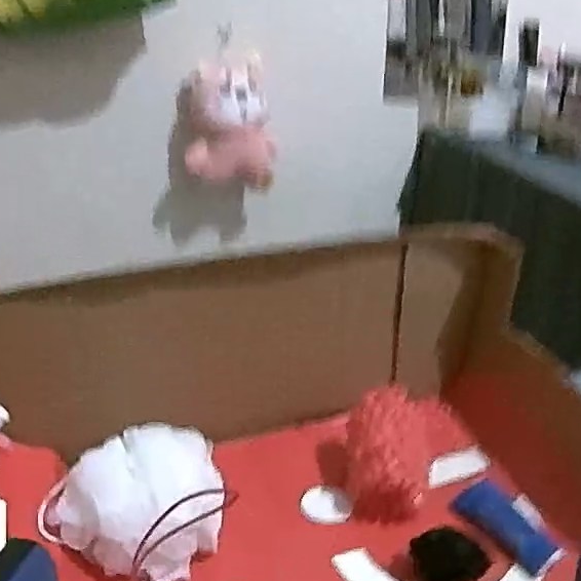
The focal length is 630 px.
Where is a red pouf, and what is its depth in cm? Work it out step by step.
Position in the image: (390, 459)
Edge pixels: (386, 521), (391, 385)
Size in the image = sqrt((391 - 386)^2 + (521 - 385)^2) = 136 px
True size: about 8.4 cm
Distance = focal length * true size / size in the image = 630 * 8.4 / 136 = 38.9 cm
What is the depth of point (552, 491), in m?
0.389
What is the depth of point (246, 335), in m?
0.396
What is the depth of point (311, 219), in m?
1.309
